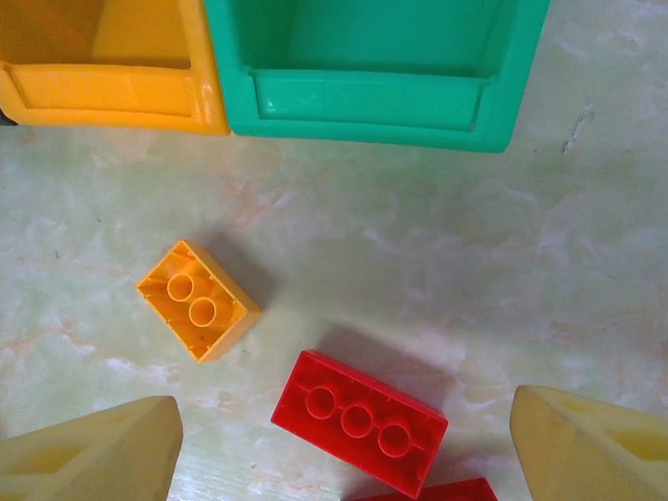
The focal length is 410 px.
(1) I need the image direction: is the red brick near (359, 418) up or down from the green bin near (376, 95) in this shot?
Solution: Down
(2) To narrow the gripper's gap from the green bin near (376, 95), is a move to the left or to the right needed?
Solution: Right
